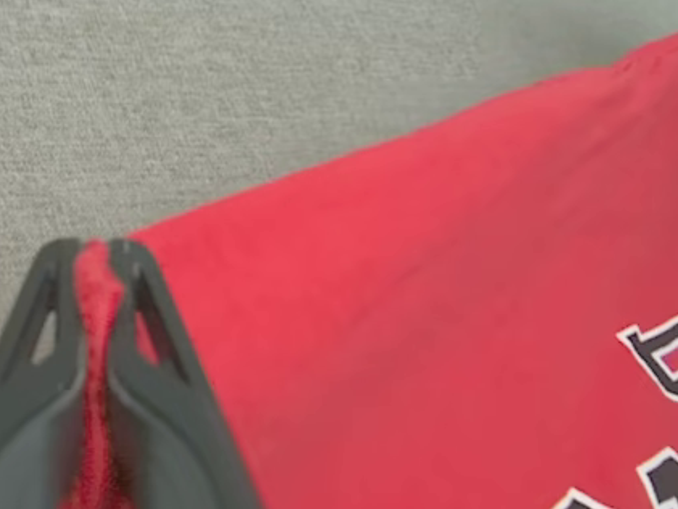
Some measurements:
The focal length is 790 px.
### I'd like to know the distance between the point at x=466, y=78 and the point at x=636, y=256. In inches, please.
3.2 inches

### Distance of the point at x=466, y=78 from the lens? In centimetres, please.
30.3 centimetres

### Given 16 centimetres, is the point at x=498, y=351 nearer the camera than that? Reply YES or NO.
NO

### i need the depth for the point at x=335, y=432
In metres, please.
0.183 metres

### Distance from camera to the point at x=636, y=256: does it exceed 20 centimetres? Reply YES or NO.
YES

